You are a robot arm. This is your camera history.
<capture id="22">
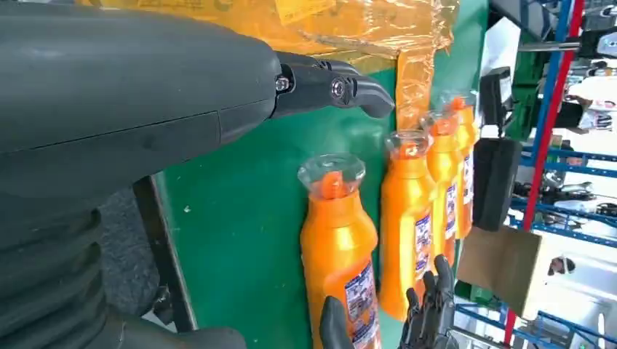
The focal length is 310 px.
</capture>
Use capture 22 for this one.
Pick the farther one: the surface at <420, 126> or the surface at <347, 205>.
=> The surface at <420, 126>
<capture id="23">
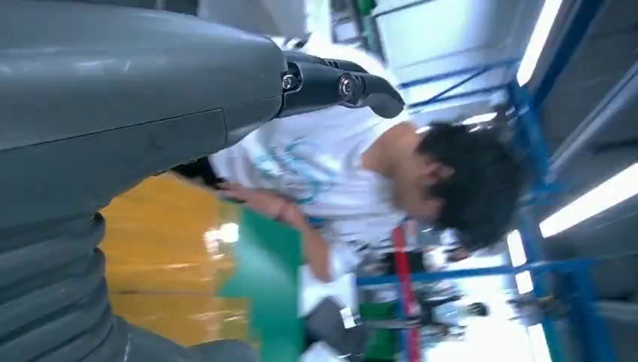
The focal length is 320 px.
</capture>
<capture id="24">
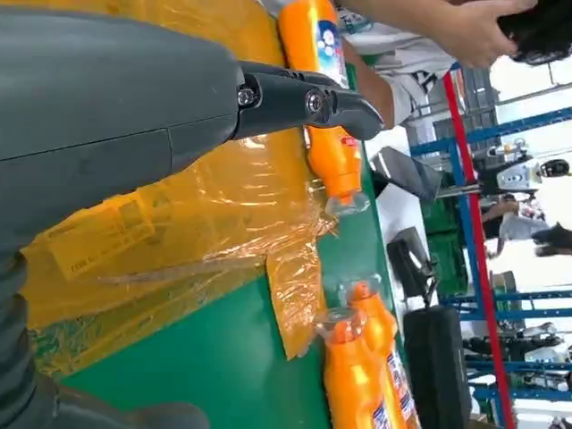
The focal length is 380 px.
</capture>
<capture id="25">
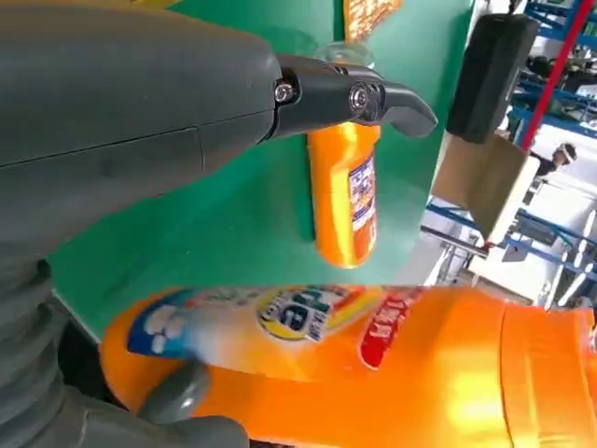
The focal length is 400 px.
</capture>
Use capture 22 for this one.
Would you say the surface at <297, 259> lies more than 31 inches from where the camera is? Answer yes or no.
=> No
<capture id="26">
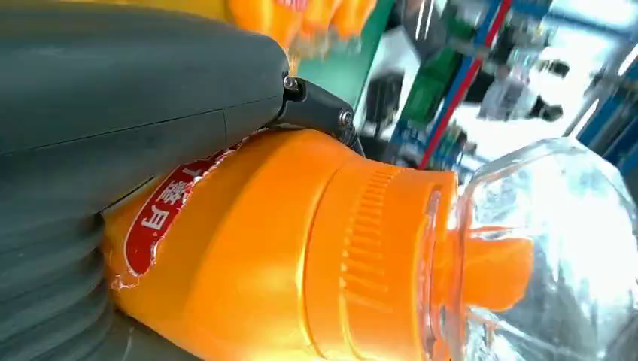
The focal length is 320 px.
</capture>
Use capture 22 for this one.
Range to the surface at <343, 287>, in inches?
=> 12.2 inches
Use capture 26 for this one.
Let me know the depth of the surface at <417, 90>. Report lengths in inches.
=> 105.1 inches
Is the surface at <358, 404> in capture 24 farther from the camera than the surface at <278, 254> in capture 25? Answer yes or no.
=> No
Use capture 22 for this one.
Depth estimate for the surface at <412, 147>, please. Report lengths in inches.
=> 15.8 inches
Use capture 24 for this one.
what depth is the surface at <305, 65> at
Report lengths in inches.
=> 19.8 inches
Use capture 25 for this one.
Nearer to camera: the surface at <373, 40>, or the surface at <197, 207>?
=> The surface at <197, 207>
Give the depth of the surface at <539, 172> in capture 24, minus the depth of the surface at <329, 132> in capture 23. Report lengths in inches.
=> 142.8 inches
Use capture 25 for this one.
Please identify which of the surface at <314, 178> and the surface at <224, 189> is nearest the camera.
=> The surface at <224, 189>
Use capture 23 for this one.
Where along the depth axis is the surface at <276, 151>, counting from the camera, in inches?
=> 24.7 inches
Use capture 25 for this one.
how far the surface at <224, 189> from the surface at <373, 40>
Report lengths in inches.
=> 10.5 inches
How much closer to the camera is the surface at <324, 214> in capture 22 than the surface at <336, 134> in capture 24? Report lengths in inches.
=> 8.6 inches
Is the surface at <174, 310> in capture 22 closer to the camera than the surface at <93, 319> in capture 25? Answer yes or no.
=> Yes
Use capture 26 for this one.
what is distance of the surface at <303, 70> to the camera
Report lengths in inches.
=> 20.8 inches
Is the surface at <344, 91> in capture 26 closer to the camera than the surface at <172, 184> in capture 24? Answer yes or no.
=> No
